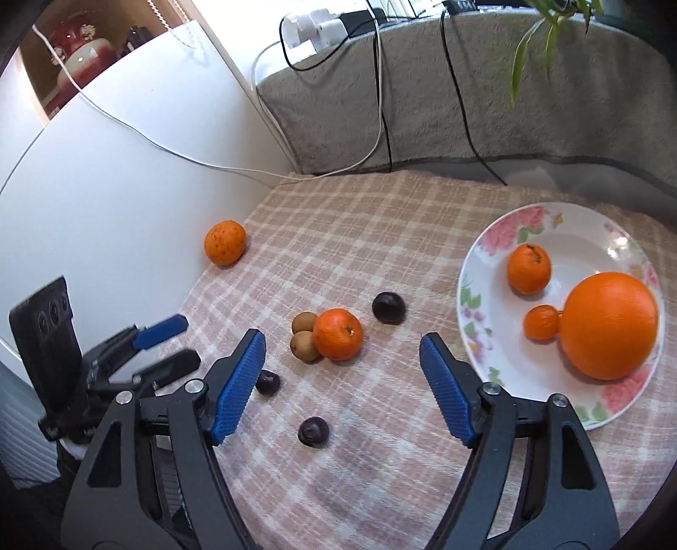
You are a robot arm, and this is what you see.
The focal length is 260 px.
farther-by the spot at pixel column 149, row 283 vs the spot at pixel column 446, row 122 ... 8.0 cm.
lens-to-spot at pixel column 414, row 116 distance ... 27.1 cm.
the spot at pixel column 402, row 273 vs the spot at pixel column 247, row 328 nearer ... The spot at pixel column 402, row 273.
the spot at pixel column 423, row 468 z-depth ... 12.5 cm.
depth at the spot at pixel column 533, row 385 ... 11.4 cm.
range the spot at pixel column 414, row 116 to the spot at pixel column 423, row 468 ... 34.9 cm.
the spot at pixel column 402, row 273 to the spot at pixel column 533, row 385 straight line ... 15.2 cm.
